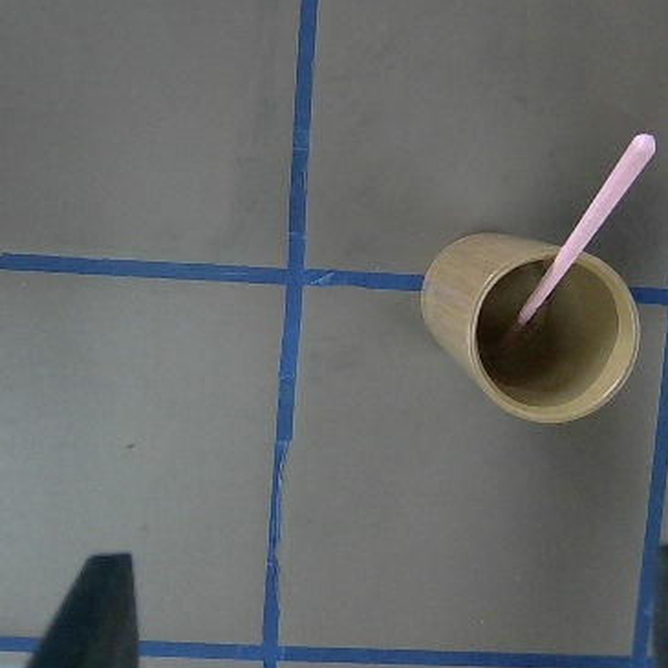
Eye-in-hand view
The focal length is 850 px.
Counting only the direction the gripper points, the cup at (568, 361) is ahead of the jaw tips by 29.3 cm.
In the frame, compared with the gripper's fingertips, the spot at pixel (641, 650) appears lower.
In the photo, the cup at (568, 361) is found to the right of the gripper.
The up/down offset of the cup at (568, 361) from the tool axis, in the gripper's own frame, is 2.9 cm down.
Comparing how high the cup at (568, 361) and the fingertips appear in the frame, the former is higher.
